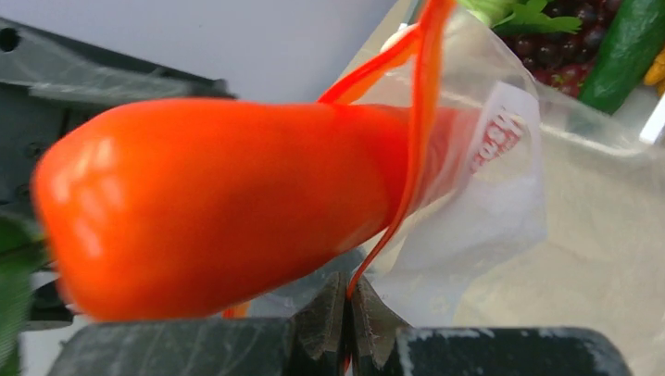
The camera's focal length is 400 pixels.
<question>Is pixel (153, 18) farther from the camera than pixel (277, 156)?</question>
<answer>yep</answer>
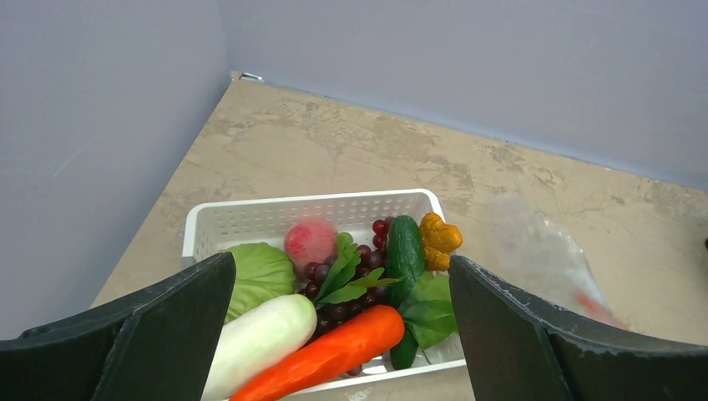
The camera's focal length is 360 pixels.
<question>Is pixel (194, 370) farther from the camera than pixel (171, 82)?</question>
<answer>nope</answer>
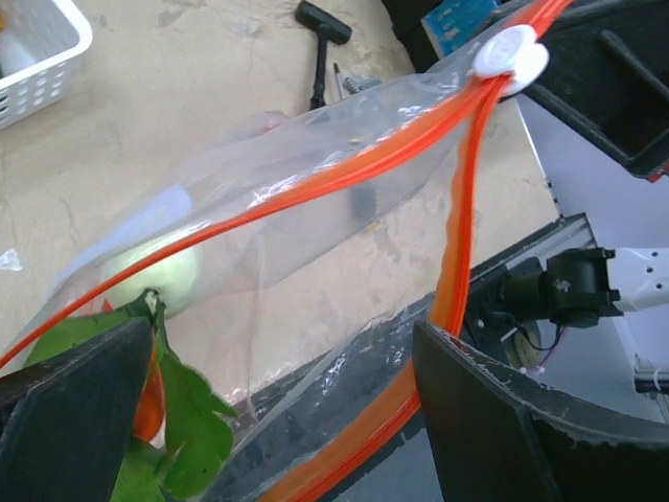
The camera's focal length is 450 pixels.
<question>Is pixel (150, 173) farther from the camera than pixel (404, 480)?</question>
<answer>nope</answer>
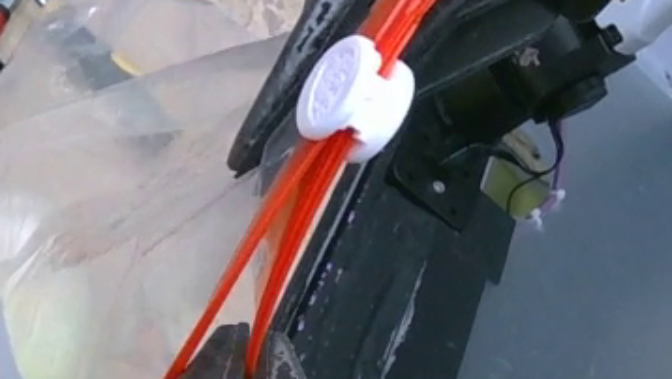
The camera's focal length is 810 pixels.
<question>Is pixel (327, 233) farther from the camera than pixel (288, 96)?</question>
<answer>yep</answer>
